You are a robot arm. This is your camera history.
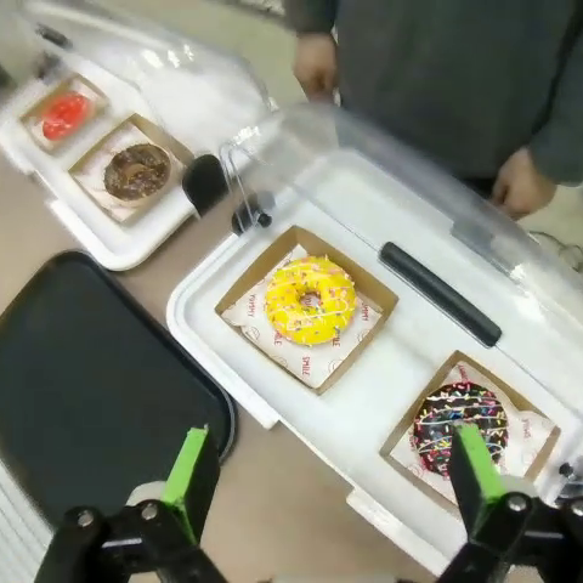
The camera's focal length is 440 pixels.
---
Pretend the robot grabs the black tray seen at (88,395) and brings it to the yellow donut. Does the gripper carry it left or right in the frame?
right
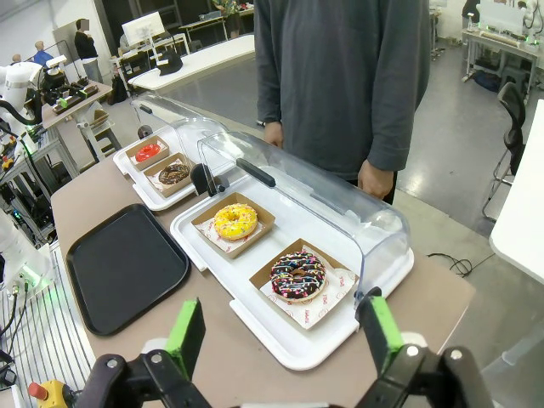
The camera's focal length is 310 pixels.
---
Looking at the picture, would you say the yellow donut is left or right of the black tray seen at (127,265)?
right
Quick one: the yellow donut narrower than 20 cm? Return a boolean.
true
